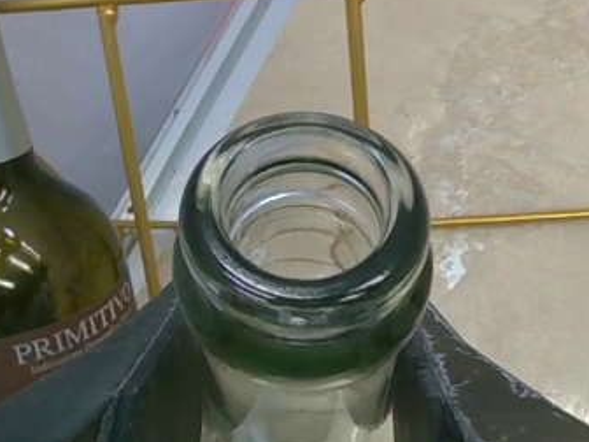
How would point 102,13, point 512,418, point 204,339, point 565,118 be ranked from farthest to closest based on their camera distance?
point 565,118, point 102,13, point 204,339, point 512,418

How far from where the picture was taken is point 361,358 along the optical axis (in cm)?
11.0

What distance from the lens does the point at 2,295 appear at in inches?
10.06

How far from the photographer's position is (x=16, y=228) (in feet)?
0.847

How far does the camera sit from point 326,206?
0.393ft

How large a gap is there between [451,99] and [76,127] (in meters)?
0.213

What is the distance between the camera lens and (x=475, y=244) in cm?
40.4

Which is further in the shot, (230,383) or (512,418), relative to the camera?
(230,383)

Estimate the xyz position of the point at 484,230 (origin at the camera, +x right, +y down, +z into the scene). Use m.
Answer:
(0.104, 0.005, 0.406)

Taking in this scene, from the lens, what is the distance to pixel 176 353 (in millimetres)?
112

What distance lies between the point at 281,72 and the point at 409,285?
0.364m

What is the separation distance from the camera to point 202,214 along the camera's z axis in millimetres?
110

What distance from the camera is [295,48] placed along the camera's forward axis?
46.0cm

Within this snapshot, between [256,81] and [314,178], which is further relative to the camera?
[256,81]

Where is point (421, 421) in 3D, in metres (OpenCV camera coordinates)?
(0.015, 0.024, 0.090)

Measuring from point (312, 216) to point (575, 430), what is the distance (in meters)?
0.057

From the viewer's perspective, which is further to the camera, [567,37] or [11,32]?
[567,37]

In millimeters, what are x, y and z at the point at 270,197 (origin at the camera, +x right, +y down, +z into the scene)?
(-3, -4, 119)

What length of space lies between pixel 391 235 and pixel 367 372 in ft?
0.071

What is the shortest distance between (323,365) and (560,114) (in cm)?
35.1

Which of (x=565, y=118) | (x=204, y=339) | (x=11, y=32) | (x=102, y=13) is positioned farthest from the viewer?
(x=565, y=118)

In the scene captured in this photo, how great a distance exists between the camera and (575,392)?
1.225ft
